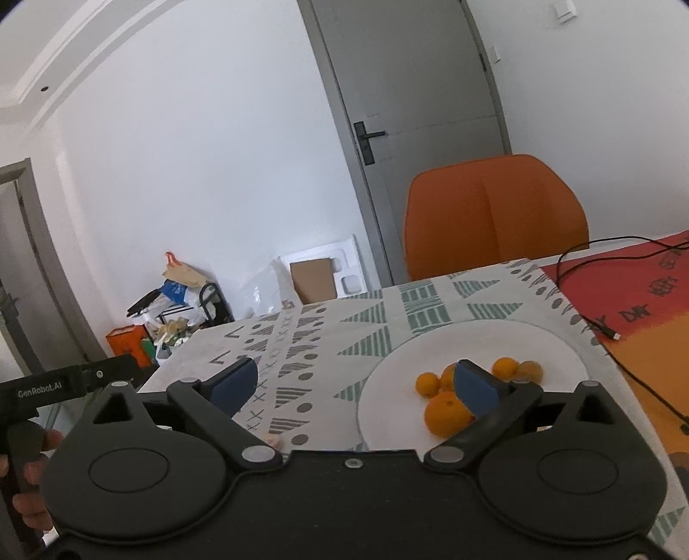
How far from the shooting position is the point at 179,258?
1.921 meters

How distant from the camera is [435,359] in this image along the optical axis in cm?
32.6

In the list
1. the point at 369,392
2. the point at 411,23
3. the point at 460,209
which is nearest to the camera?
the point at 369,392

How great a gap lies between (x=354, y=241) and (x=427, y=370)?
4.906 ft

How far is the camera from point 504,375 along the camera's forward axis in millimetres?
278

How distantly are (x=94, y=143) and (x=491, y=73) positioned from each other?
8.686 ft

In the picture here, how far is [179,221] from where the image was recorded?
5.967 ft

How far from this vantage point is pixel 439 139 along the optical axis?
1.525 m

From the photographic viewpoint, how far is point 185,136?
5.249ft

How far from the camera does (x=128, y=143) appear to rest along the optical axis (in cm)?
161.7

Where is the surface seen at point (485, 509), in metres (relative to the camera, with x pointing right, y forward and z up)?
(0.021, 0.040, -0.037)

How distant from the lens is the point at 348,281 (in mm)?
1850

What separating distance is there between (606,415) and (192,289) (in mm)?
2032

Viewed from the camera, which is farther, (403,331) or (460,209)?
(460,209)

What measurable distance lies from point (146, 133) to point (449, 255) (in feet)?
6.567

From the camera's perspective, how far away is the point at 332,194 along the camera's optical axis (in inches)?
66.64

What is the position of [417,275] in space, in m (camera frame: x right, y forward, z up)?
(0.143, 0.713, 0.022)

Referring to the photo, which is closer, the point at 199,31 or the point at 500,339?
the point at 500,339

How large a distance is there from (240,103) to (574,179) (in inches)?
66.56

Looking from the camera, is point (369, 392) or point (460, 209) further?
point (460, 209)

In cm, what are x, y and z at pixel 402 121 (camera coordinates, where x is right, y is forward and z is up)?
(25.0, 150.3, 84.6)

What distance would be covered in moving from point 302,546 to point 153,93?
2.297 metres

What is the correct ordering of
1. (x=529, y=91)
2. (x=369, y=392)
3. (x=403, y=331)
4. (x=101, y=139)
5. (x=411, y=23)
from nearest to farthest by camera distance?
(x=369, y=392)
(x=403, y=331)
(x=529, y=91)
(x=411, y=23)
(x=101, y=139)
